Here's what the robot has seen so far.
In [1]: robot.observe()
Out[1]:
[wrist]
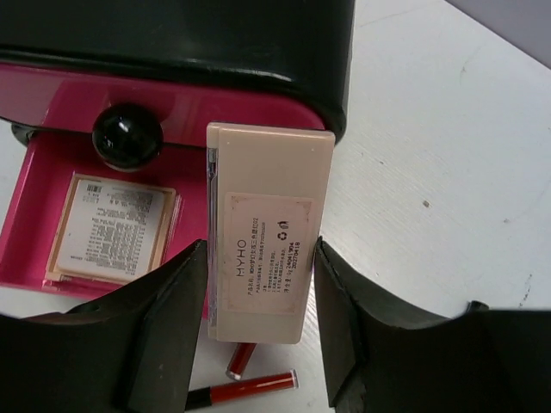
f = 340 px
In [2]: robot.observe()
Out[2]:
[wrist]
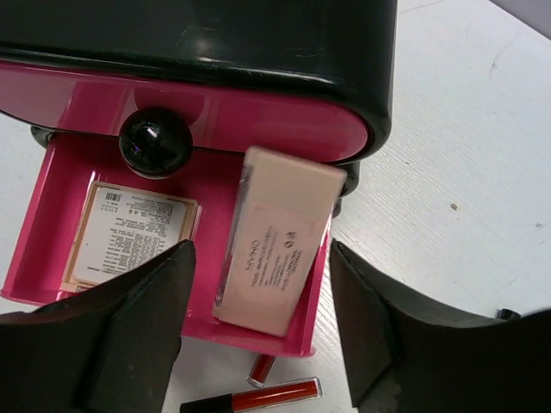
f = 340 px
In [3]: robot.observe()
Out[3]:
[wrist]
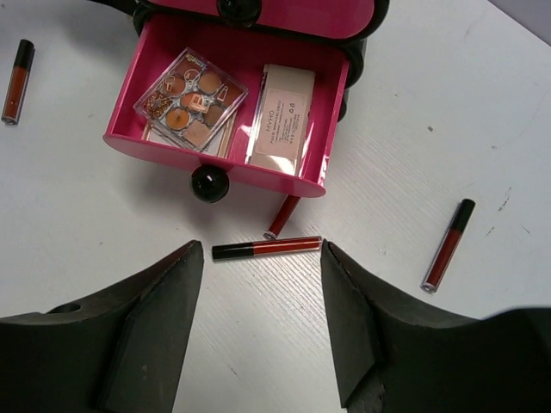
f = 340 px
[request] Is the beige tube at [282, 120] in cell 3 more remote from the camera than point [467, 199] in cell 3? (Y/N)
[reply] N
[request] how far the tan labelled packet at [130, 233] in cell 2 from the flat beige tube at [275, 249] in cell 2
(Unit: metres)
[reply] roughly 0.095m
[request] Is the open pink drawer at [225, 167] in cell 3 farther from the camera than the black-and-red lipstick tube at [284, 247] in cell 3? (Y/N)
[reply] N
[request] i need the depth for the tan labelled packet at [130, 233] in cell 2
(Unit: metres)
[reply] roughly 0.207m
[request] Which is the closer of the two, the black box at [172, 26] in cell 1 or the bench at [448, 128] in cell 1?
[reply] the black box
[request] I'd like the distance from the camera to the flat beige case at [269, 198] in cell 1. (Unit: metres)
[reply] roughly 0.130m
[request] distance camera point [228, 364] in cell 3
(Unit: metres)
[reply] roughly 0.291m
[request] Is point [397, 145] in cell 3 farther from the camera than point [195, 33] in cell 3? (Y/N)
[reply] Y
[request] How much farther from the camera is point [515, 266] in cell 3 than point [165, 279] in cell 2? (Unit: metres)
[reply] 0.220m
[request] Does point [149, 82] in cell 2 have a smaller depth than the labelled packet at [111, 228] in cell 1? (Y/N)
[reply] Y
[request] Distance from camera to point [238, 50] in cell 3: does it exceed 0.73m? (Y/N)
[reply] N
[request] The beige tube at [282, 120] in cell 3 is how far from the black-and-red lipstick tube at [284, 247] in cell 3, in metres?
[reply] roughly 0.115m
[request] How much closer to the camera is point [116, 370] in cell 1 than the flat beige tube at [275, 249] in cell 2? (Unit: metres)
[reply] 0.114m
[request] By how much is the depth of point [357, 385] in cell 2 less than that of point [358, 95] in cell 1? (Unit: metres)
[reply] 0.239m
